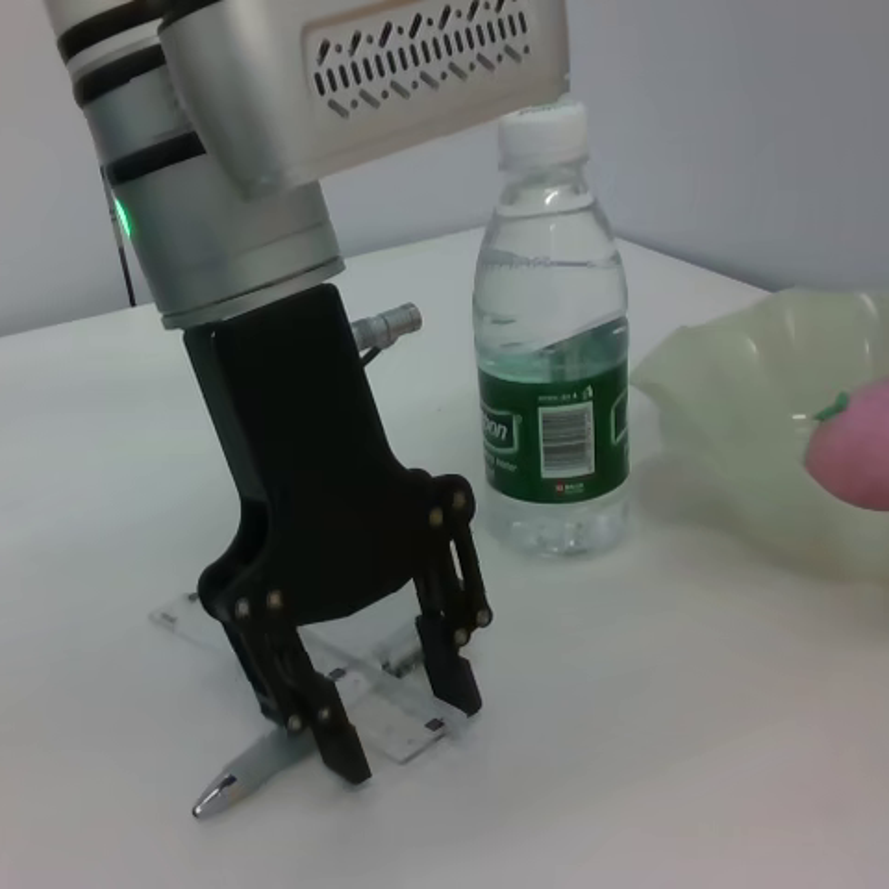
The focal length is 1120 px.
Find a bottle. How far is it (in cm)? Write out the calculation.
Location: (550, 417)
Opposite edges: (475, 327), (626, 327)
Size in pixels = 626 - 475 = 151 px
Real size ≈ 5.8 cm
Distance = focal length · real size / size in pixels = 1120 · 5.8 / 151 = 43.0 cm
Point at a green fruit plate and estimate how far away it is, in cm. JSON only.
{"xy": [723, 397], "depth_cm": 51.0}
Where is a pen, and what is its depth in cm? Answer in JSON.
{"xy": [236, 788], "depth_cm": 35.4}
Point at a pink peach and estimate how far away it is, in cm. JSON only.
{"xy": [871, 443], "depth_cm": 42.3}
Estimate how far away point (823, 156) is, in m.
0.65
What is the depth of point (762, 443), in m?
0.51
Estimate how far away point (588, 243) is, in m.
0.41
